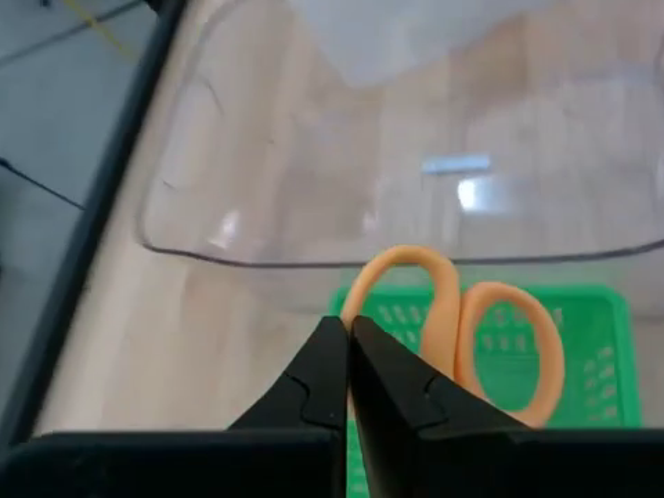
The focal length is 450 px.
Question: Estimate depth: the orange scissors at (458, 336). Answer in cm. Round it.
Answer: 11 cm

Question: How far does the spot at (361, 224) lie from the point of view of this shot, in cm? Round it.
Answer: 29 cm

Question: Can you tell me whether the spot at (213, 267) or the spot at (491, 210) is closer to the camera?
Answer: the spot at (491, 210)

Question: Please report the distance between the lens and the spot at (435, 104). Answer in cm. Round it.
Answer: 30 cm

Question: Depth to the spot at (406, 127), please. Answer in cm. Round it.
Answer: 31 cm

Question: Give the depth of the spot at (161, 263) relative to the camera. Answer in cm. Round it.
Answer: 35 cm

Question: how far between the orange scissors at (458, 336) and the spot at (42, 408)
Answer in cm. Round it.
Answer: 35 cm

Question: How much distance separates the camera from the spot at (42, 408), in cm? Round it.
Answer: 33 cm

